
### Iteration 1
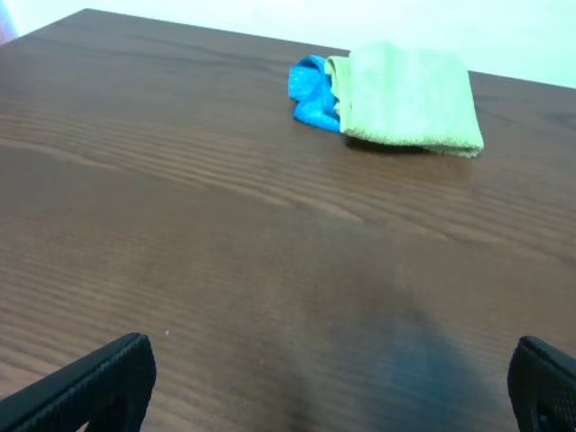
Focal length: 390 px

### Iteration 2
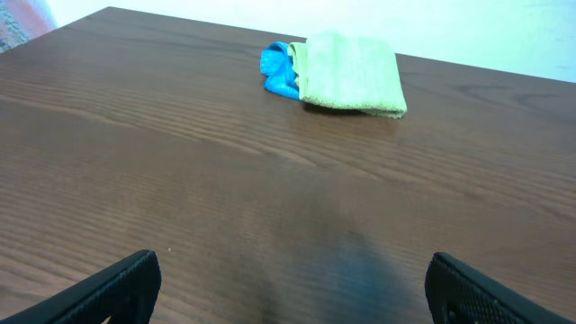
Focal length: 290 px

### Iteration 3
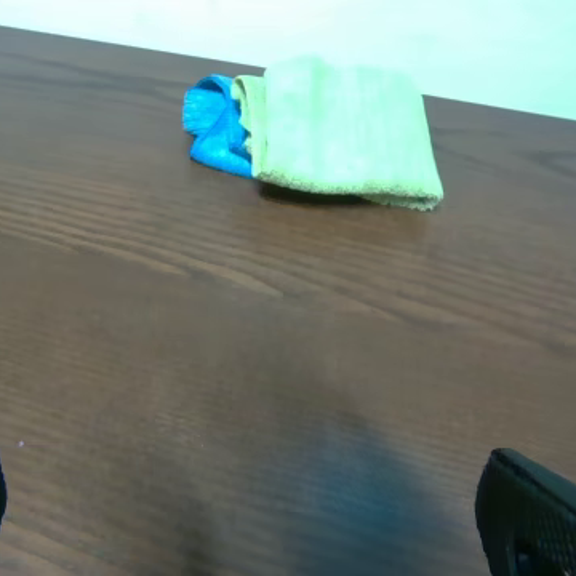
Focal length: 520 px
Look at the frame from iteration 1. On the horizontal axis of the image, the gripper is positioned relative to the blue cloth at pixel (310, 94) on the right.
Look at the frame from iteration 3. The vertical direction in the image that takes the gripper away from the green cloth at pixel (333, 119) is down.
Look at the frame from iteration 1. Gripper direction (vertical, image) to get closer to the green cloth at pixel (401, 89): up.
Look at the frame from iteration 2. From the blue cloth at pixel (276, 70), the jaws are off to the right as seen in the photo.
